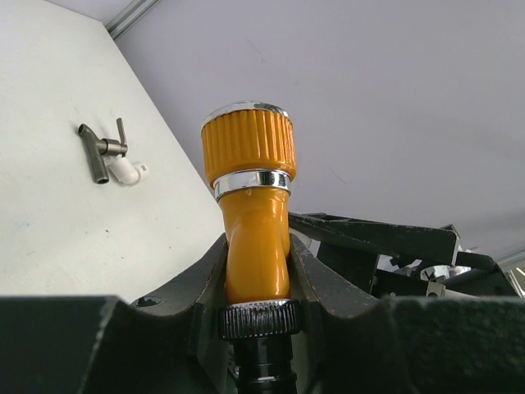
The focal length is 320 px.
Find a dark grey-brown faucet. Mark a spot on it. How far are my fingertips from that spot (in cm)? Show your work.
Where the fingertips would meet: at (260, 239), depth ≈ 14.9 cm
Dark grey-brown faucet: at (97, 148), depth ≈ 52.8 cm
Forward = object depth - fingertip depth = 52.8 - 14.9 = 37.9 cm
Right of the fingertips ≈ -27.4 cm
Down from the fingertips ≈ -10.6 cm
Distance = sqrt(forward^2 + right^2 + down^2) = sqrt(37.9^2 + (-27.4)^2 + (-10.6)^2) = 48.0 cm
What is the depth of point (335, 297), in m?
0.076
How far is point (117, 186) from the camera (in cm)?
55.4
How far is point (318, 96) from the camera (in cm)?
78.2
